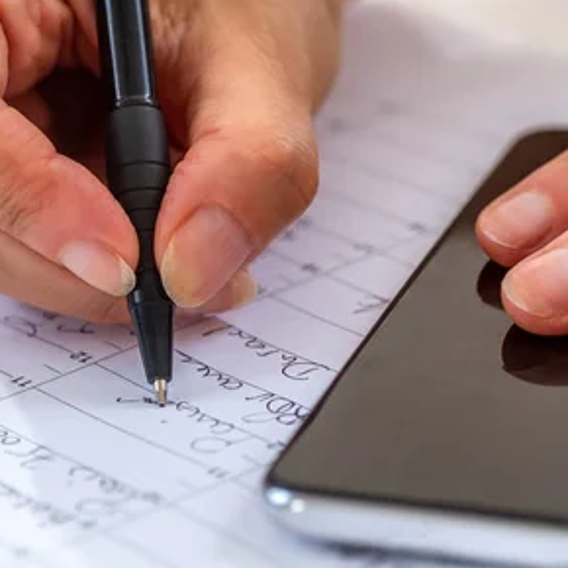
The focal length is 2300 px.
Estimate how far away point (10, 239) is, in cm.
37.6
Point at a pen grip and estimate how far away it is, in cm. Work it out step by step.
Position in the image: (140, 175)
Opposite edges: (132, 104), (151, 286)
Size in the image = √((151 - 132)² + (286 - 104)²) = 183 px
Physical size ≈ 3.0 cm
Distance from the camera = focal length × physical size / size in the image = 2300 × 3.0 / 183 = 37.7 cm
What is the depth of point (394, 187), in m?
0.432
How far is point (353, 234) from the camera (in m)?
0.413
